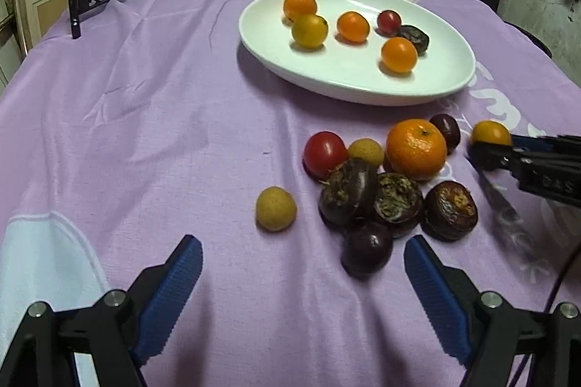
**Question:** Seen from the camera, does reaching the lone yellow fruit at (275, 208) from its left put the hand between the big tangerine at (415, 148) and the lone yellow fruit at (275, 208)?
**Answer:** No.

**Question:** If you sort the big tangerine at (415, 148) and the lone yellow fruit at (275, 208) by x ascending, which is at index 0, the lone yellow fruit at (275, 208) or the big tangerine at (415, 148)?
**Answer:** The lone yellow fruit.

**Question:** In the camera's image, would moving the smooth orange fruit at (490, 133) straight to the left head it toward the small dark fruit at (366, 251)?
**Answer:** Yes.

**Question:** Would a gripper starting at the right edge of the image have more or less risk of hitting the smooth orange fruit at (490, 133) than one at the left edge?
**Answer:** More.

